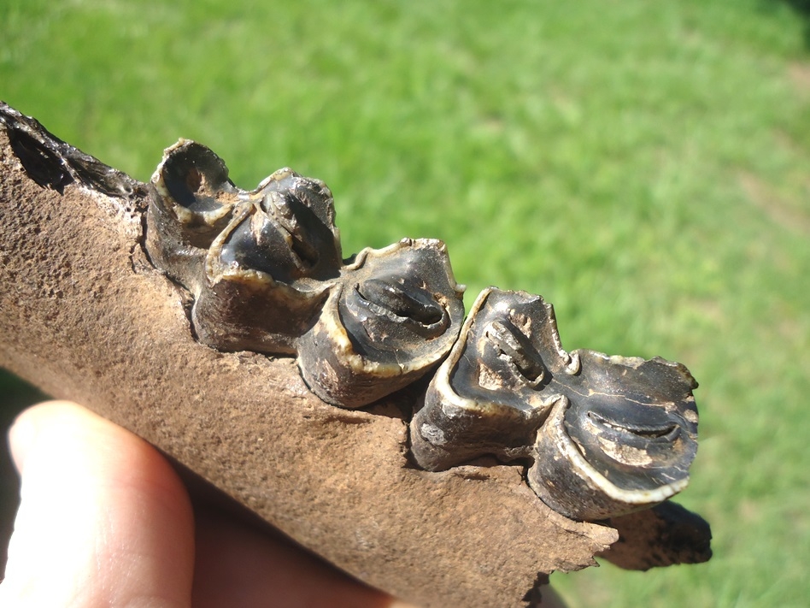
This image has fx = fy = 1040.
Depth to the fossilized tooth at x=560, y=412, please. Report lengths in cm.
roughly 10.8 centimetres
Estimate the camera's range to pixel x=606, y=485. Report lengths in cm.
roughly 10.3 centimetres
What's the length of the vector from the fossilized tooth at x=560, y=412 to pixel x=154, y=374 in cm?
roughly 4.6 centimetres
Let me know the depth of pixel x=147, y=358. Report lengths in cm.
roughly 11.6 centimetres
